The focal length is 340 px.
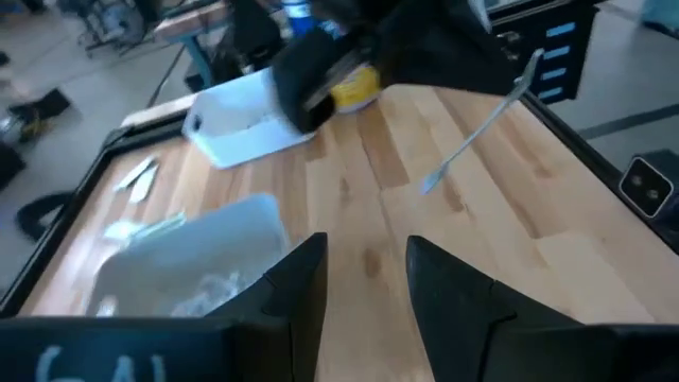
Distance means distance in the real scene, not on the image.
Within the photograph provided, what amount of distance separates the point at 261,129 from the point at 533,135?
1.204 feet

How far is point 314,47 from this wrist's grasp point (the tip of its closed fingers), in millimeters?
112

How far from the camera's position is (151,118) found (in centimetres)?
76.1

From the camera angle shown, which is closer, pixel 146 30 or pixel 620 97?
pixel 620 97

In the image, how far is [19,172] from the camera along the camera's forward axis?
2.695m

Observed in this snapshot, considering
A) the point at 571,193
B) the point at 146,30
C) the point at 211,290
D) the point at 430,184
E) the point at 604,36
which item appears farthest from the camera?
the point at 146,30

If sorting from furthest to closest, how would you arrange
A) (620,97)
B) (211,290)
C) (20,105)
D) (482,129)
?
1. (20,105)
2. (620,97)
3. (482,129)
4. (211,290)

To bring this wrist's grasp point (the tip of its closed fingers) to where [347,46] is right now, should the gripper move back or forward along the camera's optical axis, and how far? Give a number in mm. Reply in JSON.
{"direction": "forward", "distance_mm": 85}

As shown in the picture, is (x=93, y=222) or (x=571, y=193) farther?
(x=93, y=222)

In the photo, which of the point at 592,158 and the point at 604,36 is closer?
the point at 592,158

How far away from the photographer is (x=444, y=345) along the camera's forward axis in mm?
80

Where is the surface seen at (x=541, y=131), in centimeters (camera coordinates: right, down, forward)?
(24.6, -7.7, 42.0)

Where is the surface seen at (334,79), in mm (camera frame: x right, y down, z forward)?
(-4, -65, 195)

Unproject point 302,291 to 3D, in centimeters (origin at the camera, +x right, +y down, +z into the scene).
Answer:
(-0.8, 1.9, 6.8)

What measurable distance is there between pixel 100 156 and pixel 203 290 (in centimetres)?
47.2

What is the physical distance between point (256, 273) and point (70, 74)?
198.94 inches

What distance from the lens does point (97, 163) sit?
2.159 ft

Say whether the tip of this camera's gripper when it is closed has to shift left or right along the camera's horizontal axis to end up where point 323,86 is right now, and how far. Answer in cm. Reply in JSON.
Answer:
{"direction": "left", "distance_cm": 2.0}

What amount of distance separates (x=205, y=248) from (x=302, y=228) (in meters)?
0.114

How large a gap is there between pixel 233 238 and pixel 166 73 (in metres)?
3.649

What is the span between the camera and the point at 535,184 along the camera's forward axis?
36.8 cm

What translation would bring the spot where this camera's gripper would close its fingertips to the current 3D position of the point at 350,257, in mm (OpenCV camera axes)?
(-1, 49, 259)

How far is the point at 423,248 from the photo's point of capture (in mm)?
95

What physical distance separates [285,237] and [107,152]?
505 mm

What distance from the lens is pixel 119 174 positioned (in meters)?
0.635

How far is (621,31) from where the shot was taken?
1954 mm

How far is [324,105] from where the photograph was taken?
22.2 centimetres
